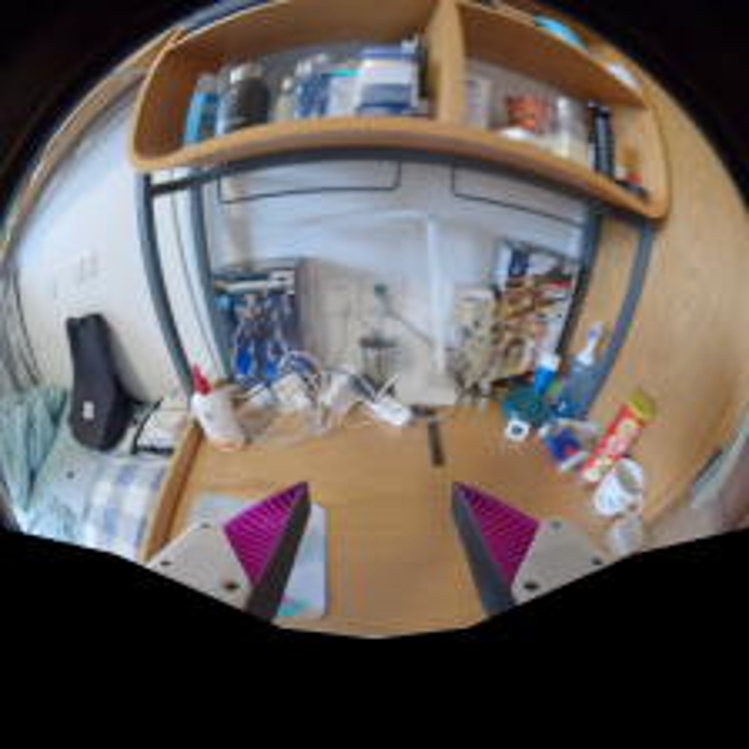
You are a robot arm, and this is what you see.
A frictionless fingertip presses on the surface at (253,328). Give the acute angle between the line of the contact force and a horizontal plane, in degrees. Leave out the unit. 0
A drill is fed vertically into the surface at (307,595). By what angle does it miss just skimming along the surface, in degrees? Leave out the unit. 89
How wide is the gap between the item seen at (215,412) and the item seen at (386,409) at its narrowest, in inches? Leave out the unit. 10.3
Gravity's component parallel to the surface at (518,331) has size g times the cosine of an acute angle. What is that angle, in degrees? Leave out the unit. 2
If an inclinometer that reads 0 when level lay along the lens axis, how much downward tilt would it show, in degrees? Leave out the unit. 38
